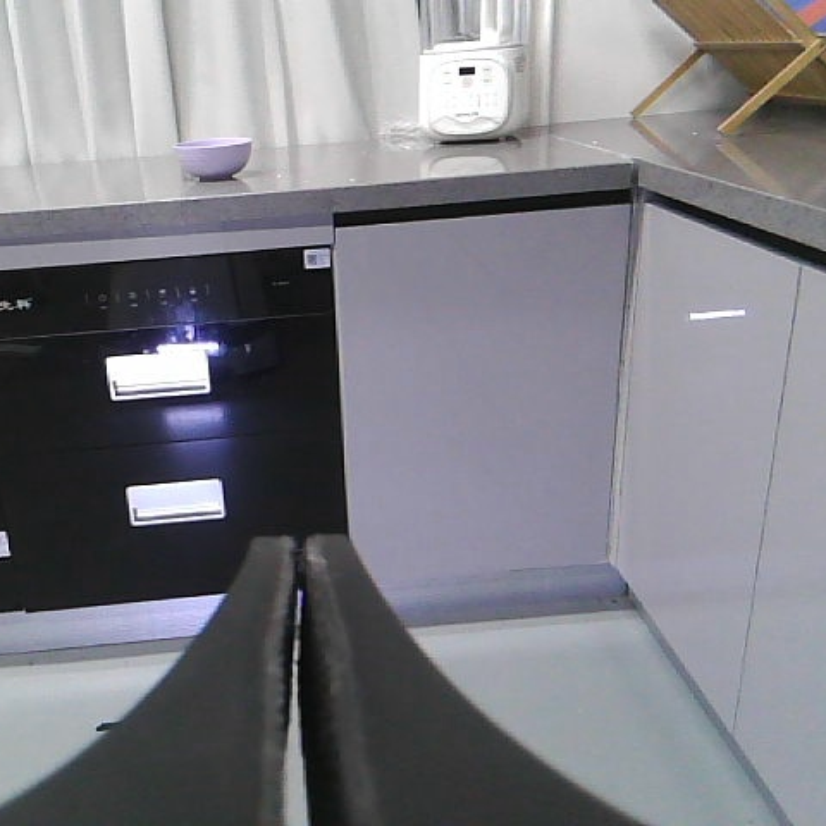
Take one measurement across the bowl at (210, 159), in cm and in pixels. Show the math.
Real size ~ 11.7 cm
Edges: (179, 159), (248, 159)
Size in the image = 248 - 179 = 69 px
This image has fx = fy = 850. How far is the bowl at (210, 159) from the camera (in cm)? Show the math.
Distance = focal length * real size / size in the image = 850 * 11.7 / 69 = 144.1 cm
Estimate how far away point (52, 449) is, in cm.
142.9
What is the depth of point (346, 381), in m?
1.41
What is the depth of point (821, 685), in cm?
92.4
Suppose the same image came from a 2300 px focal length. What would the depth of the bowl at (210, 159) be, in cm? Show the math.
Distance = focal length * real size / size in the image = 2300 * 11.7 / 69 = 390.0 cm
